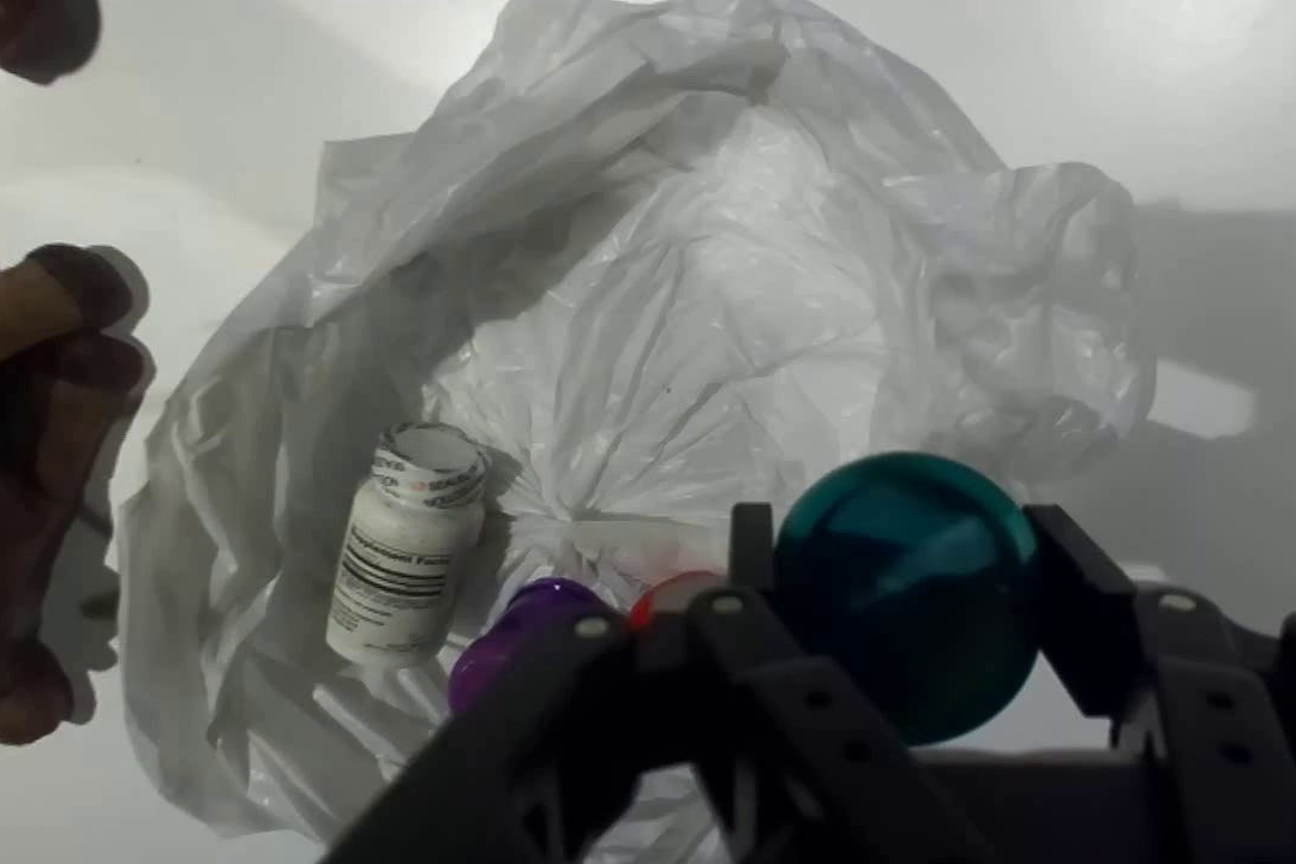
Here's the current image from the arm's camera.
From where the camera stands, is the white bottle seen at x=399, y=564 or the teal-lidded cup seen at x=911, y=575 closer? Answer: the teal-lidded cup
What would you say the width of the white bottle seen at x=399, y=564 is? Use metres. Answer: I'd estimate 0.042 m.
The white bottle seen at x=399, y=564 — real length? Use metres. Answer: Somewhere around 0.091 m.
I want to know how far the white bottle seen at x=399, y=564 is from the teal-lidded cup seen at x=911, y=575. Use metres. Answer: About 0.212 m apart.
